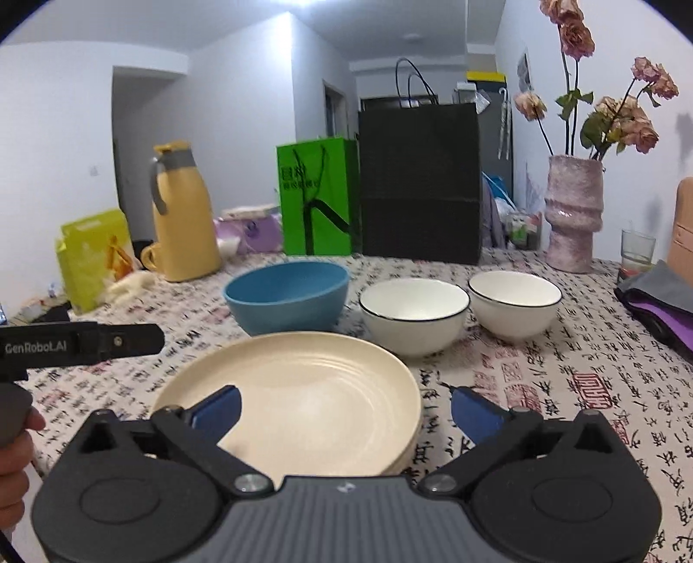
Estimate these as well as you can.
Question: Toward which side of the frame must the yellow jug be moved to get to the white bowl at (434, 307)? Say left or right.
Answer: right

Question: From the camera's view, does the blue bowl at (275, 307) sit to the right or to the left of the white bowl at (434, 307)?
Answer: left

Question: The blue bowl at (275, 307) is the goal; which way does the yellow jug move relative to the camera: farther or closer?
Answer: closer

Question: Destination is the yellow jug. Moving the white bowl at (434, 307) there: closer to the camera or farther from the camera?
Answer: farther

Question: Is the width of the white bowl at (434, 307) over 20cm? (yes/no)
Answer: No.

